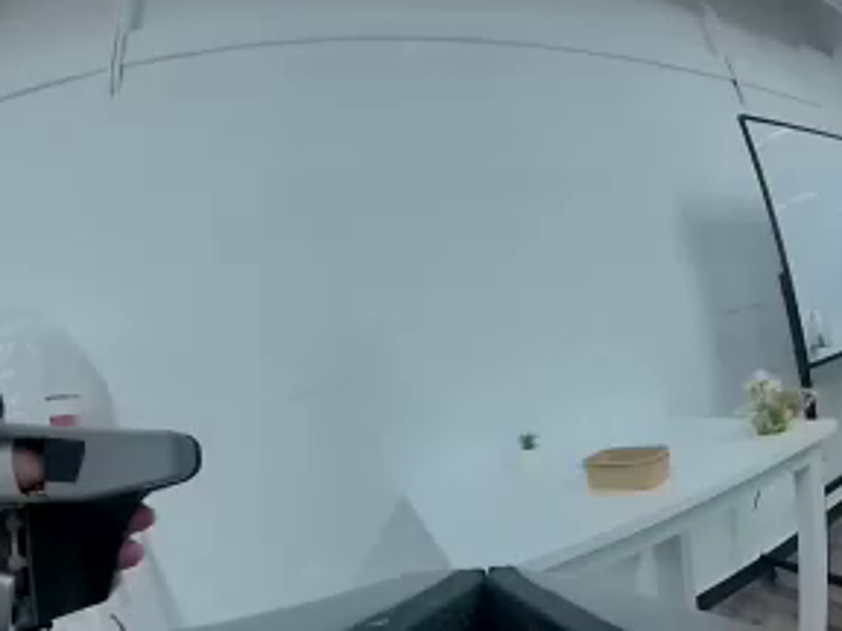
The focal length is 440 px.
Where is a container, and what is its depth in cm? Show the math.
Position in the image: (630, 465)
Edge pixels: (585, 473), (670, 468)
Size in the image = sqrt((670 - 585)**2 + (473 - 468)**2) = 85 px
Real size ~ 17.2 cm
Distance = focal length * real size / size in the image = 440 * 17.2 / 85 = 89.0 cm
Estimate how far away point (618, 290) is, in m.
1.489
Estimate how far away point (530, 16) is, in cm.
156.9
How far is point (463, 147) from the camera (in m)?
1.370
